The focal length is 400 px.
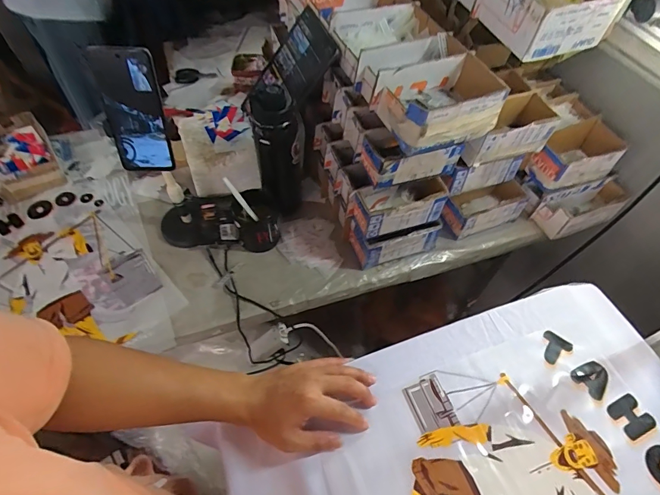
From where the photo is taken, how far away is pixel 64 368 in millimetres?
351

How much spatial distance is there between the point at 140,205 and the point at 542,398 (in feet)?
2.68

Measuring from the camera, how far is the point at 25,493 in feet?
0.69

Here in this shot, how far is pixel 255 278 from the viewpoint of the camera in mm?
748

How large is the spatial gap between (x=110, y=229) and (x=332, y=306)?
92.2cm

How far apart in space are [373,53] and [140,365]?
54.7 centimetres

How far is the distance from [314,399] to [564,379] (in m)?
0.34

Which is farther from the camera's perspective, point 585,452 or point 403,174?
point 403,174

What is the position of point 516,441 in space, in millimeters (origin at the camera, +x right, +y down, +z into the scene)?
(224, 232, 477)

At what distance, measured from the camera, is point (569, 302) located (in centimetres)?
59.7

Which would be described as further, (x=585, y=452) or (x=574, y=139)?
(x=574, y=139)

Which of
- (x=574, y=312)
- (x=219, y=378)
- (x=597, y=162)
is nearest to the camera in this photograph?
(x=219, y=378)

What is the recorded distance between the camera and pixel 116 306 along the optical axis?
70.7 centimetres

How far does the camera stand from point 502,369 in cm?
52.8

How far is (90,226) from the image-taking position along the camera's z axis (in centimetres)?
81.3

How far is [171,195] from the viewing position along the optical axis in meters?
0.72

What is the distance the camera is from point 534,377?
1.720ft

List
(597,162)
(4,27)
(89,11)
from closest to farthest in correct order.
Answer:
1. (597,162)
2. (89,11)
3. (4,27)

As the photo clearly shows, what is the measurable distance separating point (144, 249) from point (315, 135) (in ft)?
1.34

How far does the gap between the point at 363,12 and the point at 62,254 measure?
0.72 metres

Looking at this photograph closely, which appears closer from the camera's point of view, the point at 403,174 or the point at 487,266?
the point at 403,174

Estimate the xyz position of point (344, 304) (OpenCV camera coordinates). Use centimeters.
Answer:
(5.7, 22.7, 157.2)

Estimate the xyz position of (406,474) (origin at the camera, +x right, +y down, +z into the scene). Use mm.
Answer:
(87, 257, 449)
